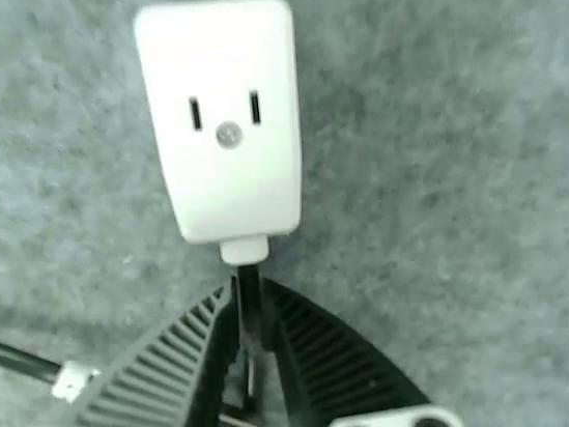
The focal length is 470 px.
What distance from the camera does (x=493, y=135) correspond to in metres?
0.105

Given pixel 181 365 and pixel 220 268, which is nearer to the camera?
pixel 181 365

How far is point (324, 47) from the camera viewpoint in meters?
0.099

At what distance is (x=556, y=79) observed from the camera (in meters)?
0.100

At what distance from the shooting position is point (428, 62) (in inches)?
3.91

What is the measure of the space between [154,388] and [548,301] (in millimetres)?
100

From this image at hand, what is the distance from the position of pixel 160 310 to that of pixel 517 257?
0.093 metres

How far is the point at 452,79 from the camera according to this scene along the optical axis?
0.100 meters

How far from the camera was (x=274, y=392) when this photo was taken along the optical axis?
5.62 inches

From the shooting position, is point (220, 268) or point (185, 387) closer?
point (185, 387)

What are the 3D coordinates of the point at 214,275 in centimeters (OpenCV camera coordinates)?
(-1.9, 1.6, 12.5)

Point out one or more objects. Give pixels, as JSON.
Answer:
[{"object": "black cord", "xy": [250, 275]}, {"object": "face-up white outlet socket", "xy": [223, 118]}]

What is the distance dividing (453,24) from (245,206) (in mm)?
56

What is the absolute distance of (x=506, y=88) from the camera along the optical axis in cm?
10.1

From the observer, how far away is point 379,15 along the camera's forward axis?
96 mm

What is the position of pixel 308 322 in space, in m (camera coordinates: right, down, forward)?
(0.005, 0.024, 0.104)

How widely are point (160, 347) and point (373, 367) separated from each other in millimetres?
41

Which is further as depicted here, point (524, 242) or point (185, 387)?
point (524, 242)
